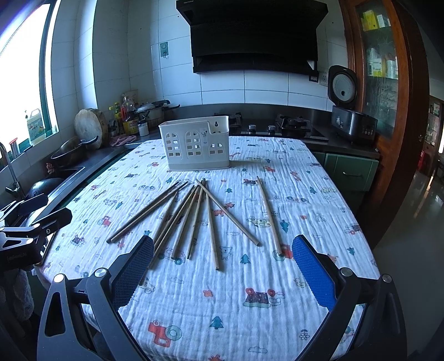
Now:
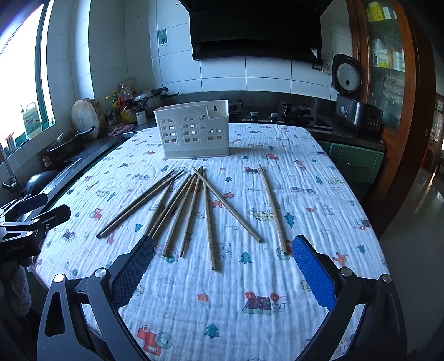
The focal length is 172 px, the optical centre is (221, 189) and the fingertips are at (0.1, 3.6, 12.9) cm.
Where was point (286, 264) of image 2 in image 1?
[281, 264]
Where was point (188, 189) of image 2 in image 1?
[192, 200]
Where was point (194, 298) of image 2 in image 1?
[201, 294]
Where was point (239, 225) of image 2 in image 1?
[239, 231]
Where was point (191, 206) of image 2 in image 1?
[196, 214]
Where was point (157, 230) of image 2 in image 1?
[165, 236]
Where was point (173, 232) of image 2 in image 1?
[180, 238]
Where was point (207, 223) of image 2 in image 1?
[210, 230]
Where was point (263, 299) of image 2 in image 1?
[261, 294]
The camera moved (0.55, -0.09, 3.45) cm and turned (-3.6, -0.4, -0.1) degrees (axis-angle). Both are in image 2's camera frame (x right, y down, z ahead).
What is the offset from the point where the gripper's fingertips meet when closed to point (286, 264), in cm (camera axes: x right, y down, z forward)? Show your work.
Same point in image 1: (281, 264)
Lens distortion: large, but it mostly cancels out here
Corrected for the turn = (281, 264) rotated by (3.6, 0.4, 0.1) degrees = (281, 252)
Disparity in y = 252 − 264 = -12 px
Pixels from centre = 252 − 189 = 63 px
Depth = (focal length × move down − pixels from centre × move ahead) ÷ disparity = (172 × (-0.09) − 63 × 3.45) ÷ (-12) = (-15.48 − 217.35) ÷ (-12) = -232.83 ÷ (-12) = 19.4 cm
Right of the camera ≈ 8.4 cm
Down from the camera ≈ 9.6 cm
From the fingertips = (right, down, depth) − fingertips = (8.4, 9.6, 19.4) − (0.1, 3.6, 12.9) = (8.3, 6.0, 6.5) cm
Between the fingers? no
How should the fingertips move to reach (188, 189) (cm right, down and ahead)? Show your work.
Same point in image 1: (192, 200)
Lens distortion: small
Corrected for the turn = (192, 200) rotated by (3.6, 0.4, 0.1) degrees = (193, 189)
Disparity in x = 193 − 188 = 5 px, too small to triangulate
Estimated depth ≈ 33.8 cm
Right of the camera ≈ -6.6 cm
Down from the camera ≈ 0.1 cm
From the fingertips = (right, down, depth) − fingertips = (-6.6, 0.1, 33.8) − (0.1, 3.6, 12.9) = (-6.7, -3.5, 20.9) cm
Between the fingers? no
